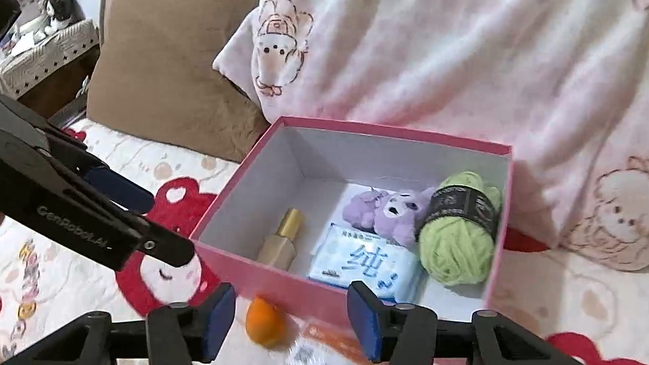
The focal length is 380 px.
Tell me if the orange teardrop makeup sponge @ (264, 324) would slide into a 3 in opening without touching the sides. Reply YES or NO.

YES

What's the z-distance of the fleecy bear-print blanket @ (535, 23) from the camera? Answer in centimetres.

~27.9 cm

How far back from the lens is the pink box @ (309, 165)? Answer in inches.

~20.4 in

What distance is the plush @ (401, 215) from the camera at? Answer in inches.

~15.7 in

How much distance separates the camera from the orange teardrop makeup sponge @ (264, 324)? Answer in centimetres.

~37.1 cm

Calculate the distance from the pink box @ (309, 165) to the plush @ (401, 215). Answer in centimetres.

~16.8 cm

